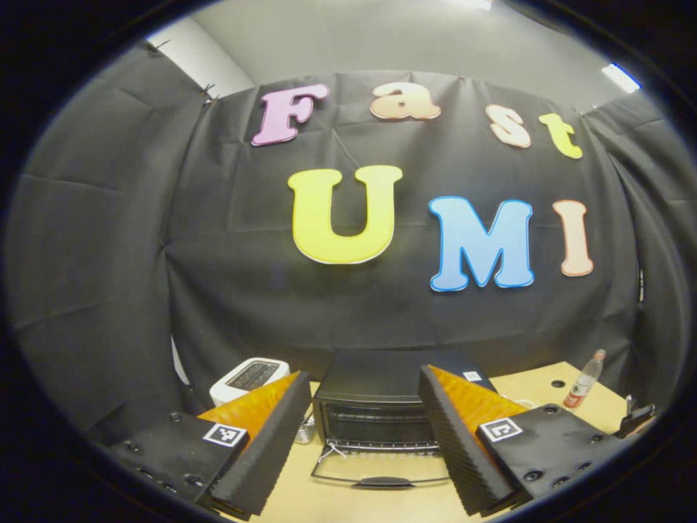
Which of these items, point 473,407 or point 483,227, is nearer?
point 473,407

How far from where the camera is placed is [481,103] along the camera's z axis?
614 mm

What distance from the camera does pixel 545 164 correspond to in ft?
1.93

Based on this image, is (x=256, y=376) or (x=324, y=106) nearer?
(x=256, y=376)

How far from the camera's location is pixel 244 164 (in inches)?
28.94

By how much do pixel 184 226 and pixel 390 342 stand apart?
870 millimetres

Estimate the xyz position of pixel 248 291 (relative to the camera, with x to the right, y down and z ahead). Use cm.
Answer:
(-32.5, 10.9, 72.8)

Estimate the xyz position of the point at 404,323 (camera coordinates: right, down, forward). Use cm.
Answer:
(16.2, 20.5, 66.9)

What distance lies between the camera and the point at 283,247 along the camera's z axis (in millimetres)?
710

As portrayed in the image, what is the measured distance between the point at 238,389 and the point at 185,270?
22.44 inches

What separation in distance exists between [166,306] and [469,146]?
122.3 cm

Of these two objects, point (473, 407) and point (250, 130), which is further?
point (250, 130)

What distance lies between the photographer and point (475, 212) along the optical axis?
25.10 inches

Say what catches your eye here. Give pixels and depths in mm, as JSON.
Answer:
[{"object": "black electric oven", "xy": [371, 400], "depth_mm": 349}, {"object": "white toaster", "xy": [248, 374], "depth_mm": 475}]

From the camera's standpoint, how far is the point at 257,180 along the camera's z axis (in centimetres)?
72.7

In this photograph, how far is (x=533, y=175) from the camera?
0.60 m

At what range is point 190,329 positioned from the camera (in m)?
0.73

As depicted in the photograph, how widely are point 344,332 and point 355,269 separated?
0.22 meters
